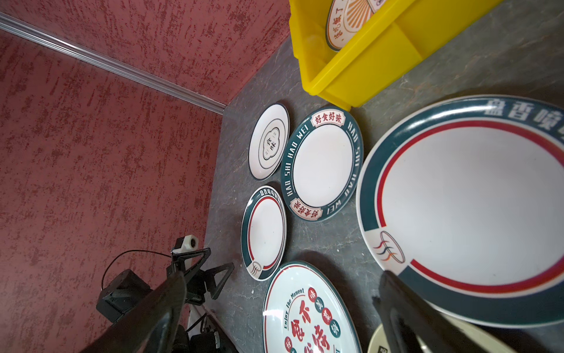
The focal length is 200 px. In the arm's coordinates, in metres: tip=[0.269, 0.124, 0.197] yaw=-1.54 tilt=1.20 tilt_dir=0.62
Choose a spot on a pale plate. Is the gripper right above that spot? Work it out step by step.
Pale plate: at (461, 190)
Spot straight below the gripper: (426, 274)
Error right in the image ≈ 0.045 m
Error up in the image ≈ 0.066 m
Image right, in the arm's axes = (cos(yaw), sin(yaw)) = (cos(-1.54), sin(-1.54)) = (0.031, -1.000)
Image up, in the arm's axes = (-sin(yaw), cos(yaw)) = (1.000, 0.031)
Move = error right × image right + error up × image up = 0.045 × (0.031, -1.000) + 0.066 × (1.000, 0.031) = (0.067, -0.043) m
New position = tip + move = (0.269, 0.124) + (0.067, -0.043) = (0.336, 0.081) m
Length of the move = √(0.067² + (-0.043)²) = 0.080 m
Lined up (within 0.02 m)? 0.080 ≥ 0.02, so no
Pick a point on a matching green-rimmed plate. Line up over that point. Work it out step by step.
Matching green-rimmed plate: at (263, 228)
Spot straight below the gripper: (426, 274)
Error right in the image ≈ -0.300 m
Error up in the image ≈ 0.080 m
Image right, in the arm's axes = (cos(yaw), sin(yaw)) = (cos(-1.54), sin(-1.54)) = (0.031, -1.000)
Image up, in the arm's axes = (-sin(yaw), cos(yaw)) = (1.000, 0.031)
Move = error right × image right + error up × image up = -0.300 × (0.031, -1.000) + 0.080 × (1.000, 0.031) = (0.071, 0.302) m
New position = tip + move = (0.269, 0.124) + (0.071, 0.302) = (0.340, 0.426) m
Length of the move = √(0.071² + 0.302²) = 0.310 m
Lined up before the move (within 0.02 m)? 0.310 ≥ 0.02, so no
